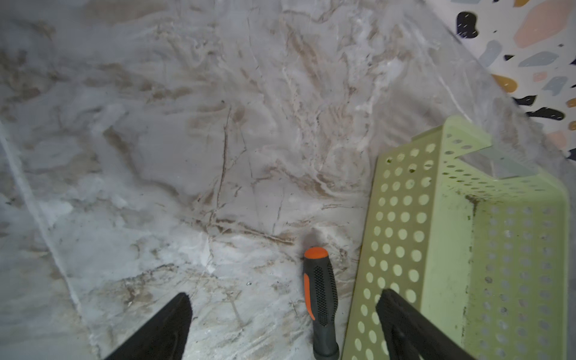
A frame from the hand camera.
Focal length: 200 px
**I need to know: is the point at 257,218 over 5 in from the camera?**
Yes.

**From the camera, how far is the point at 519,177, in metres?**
0.221 m.

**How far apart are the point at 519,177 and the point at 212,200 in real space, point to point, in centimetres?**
32.5 cm.

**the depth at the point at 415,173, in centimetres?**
18.4 cm.

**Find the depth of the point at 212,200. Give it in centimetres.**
18.1 cm.

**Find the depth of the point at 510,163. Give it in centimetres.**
20.3 cm.

